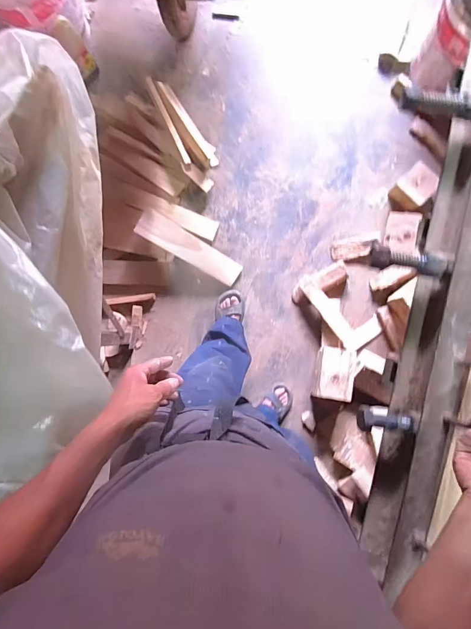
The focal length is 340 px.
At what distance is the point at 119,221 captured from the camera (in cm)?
135.6

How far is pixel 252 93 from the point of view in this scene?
142.7 cm

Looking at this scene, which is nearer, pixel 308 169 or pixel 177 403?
pixel 177 403

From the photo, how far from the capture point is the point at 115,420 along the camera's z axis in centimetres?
42.0

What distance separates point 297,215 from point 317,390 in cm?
69.3

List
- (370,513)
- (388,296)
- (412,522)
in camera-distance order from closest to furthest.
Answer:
(412,522) → (370,513) → (388,296)

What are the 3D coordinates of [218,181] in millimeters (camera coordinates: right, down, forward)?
(-71, -534, 1426)

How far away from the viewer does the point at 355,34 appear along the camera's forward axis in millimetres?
1437

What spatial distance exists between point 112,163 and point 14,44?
88.2cm

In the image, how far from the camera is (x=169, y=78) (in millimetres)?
1482

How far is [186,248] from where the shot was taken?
1.329 metres

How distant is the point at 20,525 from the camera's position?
322 millimetres

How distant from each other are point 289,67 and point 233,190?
1.744 feet

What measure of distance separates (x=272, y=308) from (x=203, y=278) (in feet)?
0.999

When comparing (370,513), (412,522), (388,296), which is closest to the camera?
(412,522)

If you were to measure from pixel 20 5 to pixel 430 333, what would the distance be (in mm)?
1674

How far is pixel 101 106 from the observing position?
1.404 m

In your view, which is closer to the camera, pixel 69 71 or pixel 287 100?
pixel 69 71

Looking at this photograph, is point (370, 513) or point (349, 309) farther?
point (349, 309)

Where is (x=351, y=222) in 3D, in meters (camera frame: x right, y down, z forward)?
(0.455, -0.358, 1.389)

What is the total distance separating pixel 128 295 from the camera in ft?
4.606

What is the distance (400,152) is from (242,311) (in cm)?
87.8

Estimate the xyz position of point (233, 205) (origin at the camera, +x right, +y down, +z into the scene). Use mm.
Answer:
(-12, -433, 1411)
